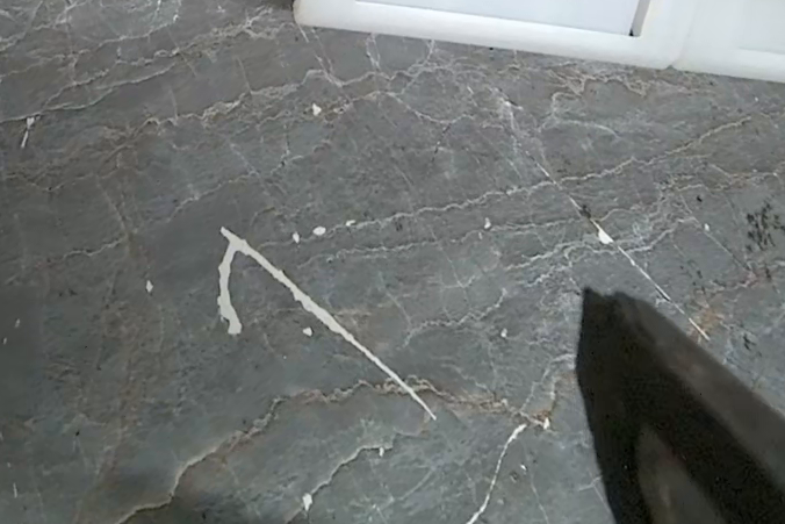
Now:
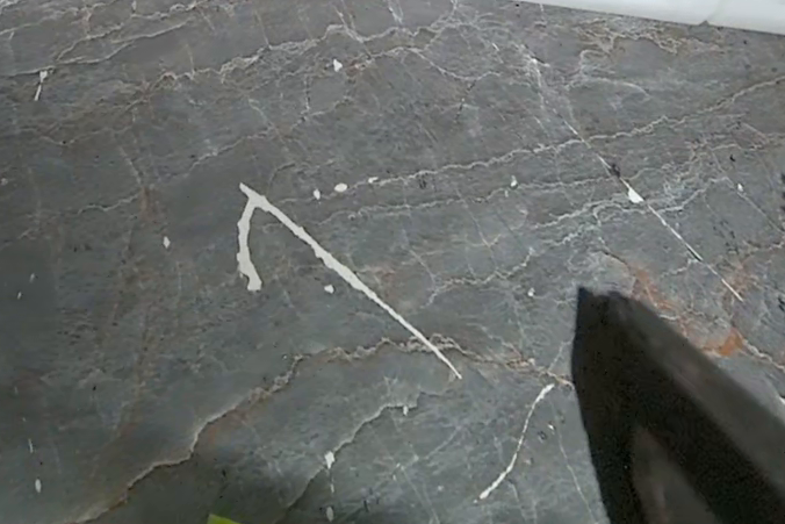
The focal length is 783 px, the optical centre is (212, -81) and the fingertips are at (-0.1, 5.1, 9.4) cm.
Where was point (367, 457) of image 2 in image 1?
[343, 499]
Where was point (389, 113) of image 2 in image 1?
[366, 156]
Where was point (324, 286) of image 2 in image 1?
[303, 329]
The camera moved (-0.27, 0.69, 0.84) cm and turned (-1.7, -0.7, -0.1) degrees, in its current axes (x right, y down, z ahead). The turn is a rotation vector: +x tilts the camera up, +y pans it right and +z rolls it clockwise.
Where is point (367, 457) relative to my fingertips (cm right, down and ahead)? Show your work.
In image 1: (343, 499)
Lens distortion: small
Corrected for the turn = (343, 499) rotated by (1.7, 0.7, 0.1) degrees = (349, 465)
Parallax in x = 349 - 367 = -18 px
Pixels from centre = 349 - 212 = 137 px
Depth = (focal length * move right - pixels from centre * move ahead) / parallax = (783 * (-0.27) - 137 * 0.84) / (-18) = (-211.41 - 115.08) / (-18) = -326.49 / (-18) = 18.1 cm
Right of the camera: about 3.6 cm
Down from the camera: about 11.7 cm
From the fingertips = (right, down, depth) - fingertips = (3.6, 11.7, 18.1) - (-0.1, 5.1, 9.4) = (3.7, 6.6, 8.7) cm
Between the fingers? no
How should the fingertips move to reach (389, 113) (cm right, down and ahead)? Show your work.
In image 1: (366, 156)
Lens distortion: small, but non-square pixels can throw off triangulation
Estimated depth: about 23.2 cm
Right of the camera: about 5.2 cm
Down from the camera: about 5.4 cm
From the fingertips = (right, down, depth) - fingertips = (5.2, 5.4, 23.2) - (-0.1, 5.1, 9.4) = (5.3, 0.3, 13.8) cm
Between the fingers? no
